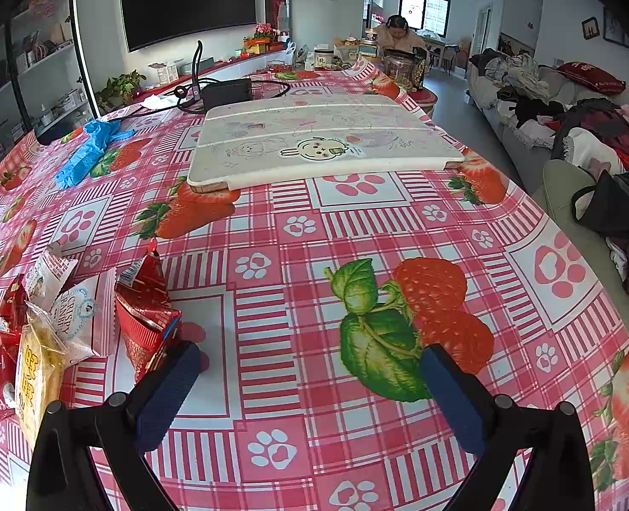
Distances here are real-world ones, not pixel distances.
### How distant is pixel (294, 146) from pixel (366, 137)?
6.8 cm

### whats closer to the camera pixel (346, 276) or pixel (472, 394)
pixel (472, 394)

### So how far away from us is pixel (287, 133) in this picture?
22.3 cm

